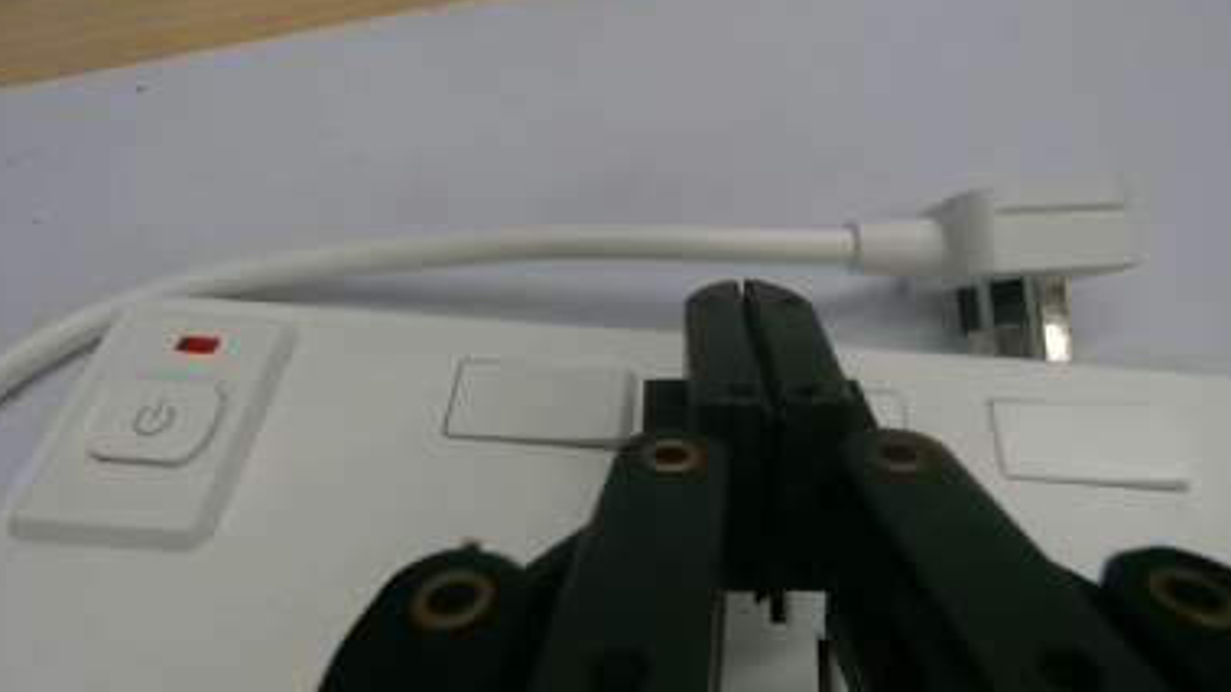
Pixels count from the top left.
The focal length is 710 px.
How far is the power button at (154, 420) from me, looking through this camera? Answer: 4.2 inches
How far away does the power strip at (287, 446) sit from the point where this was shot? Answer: 4.3 inches
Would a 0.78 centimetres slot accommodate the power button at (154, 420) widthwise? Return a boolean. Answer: false
